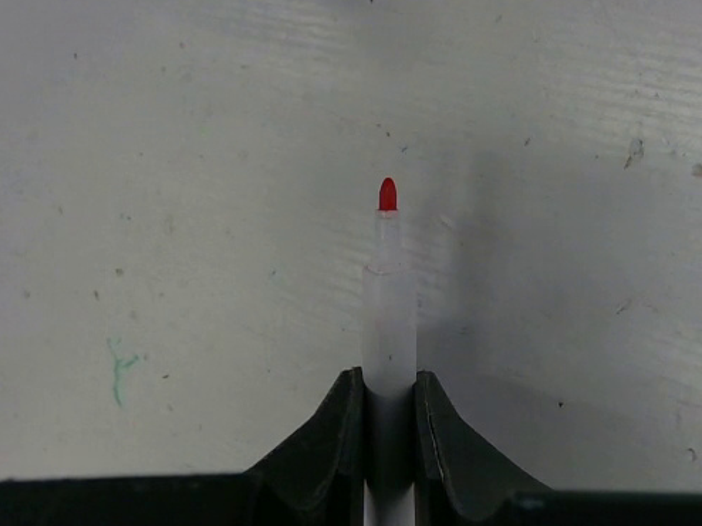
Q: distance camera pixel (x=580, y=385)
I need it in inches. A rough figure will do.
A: Depth: 6 inches.
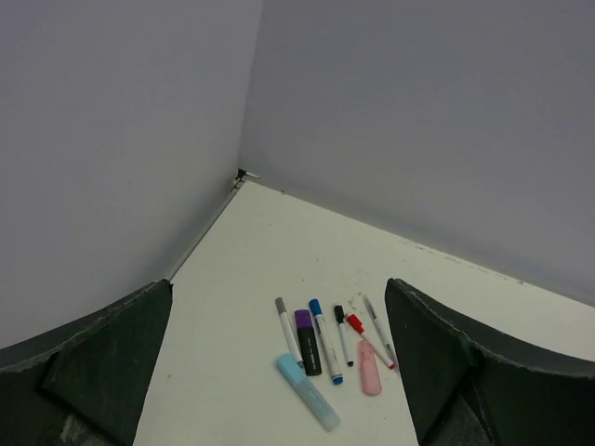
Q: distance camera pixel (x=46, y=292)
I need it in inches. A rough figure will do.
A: Depth: 15 inches.
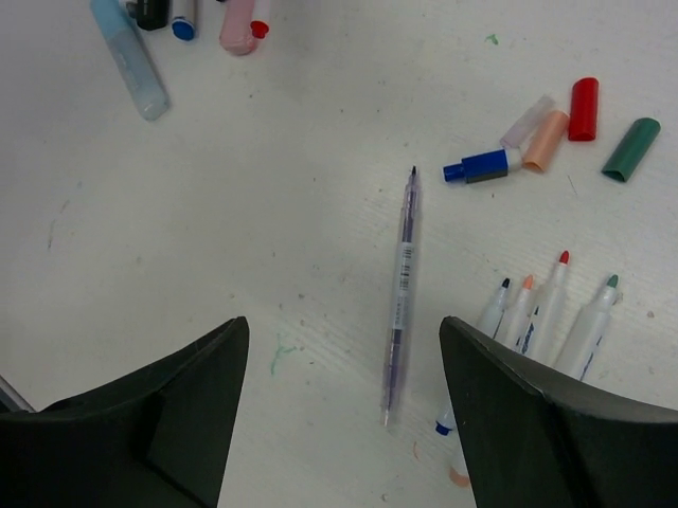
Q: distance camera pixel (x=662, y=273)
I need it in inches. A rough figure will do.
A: Depth: 8 inches.
